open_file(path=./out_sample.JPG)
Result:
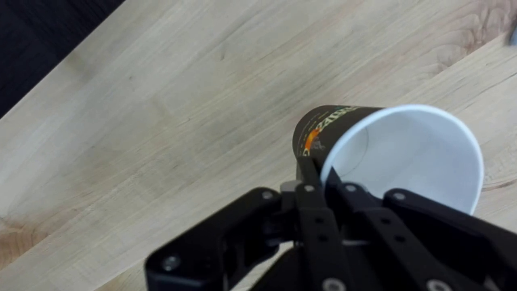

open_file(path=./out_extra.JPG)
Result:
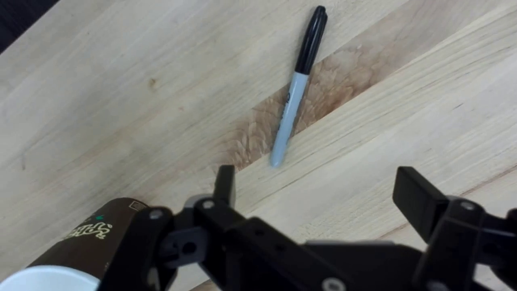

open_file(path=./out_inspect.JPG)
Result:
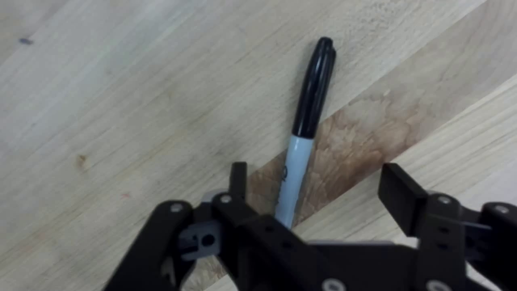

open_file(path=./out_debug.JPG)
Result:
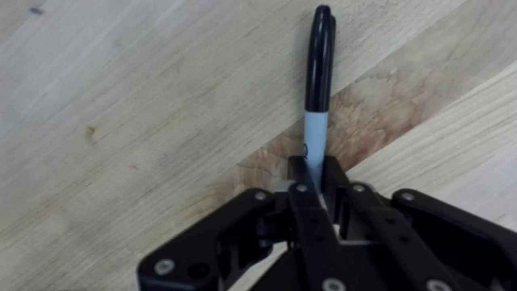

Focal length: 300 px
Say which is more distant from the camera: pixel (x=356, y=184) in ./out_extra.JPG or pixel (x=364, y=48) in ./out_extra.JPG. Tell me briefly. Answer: Pixel (x=356, y=184) in ./out_extra.JPG is the farther one.
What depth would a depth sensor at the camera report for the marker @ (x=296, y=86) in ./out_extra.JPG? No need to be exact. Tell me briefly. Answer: Roughly 24 centimeters from the viewpoint.
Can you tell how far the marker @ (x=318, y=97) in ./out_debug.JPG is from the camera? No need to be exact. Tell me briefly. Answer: It's about 15 centimeters away.
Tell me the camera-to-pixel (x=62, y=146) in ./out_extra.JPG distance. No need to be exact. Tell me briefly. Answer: Approximately 27 centimeters.
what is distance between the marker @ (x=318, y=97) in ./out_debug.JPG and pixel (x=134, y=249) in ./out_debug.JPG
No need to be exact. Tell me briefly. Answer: I get 15 centimeters.
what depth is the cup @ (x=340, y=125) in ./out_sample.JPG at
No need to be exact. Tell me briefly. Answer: 16 centimeters.
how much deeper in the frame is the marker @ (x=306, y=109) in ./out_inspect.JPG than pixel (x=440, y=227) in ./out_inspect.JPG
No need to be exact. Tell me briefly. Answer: By about 6 centimeters.
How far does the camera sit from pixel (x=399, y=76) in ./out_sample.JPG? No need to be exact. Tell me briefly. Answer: Approximately 25 centimeters.
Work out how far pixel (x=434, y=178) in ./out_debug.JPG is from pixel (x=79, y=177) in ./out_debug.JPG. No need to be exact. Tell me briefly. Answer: My estimate is 21 centimeters.
